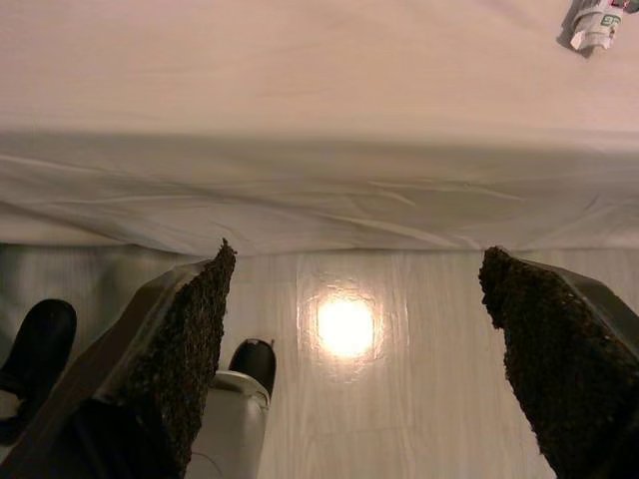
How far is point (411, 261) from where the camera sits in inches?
27.68

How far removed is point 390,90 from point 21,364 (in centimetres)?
62.0

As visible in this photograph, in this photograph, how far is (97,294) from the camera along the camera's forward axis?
0.627 m

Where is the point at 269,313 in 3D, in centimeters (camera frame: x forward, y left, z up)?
(65.5, 8.2, -12.8)

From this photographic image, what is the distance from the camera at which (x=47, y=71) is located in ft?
0.695

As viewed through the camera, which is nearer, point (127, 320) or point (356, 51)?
point (127, 320)

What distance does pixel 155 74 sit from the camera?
0.716 ft

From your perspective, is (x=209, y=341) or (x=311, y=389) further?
(x=311, y=389)

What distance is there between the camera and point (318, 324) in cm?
66.5

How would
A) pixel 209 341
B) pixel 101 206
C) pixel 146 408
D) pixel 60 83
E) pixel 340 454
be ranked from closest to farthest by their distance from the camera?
1. pixel 146 408
2. pixel 209 341
3. pixel 60 83
4. pixel 101 206
5. pixel 340 454

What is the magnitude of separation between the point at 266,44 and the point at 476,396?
66.9 centimetres

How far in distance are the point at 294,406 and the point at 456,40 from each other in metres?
0.574

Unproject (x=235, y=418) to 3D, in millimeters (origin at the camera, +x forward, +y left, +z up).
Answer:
(249, 53, -114)

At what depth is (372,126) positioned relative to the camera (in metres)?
0.234

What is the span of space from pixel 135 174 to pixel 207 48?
0.305 feet

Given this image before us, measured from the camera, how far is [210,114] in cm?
21.9

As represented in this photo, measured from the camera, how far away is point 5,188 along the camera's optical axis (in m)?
0.266

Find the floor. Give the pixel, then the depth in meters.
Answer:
(399, 419), 0.662 meters
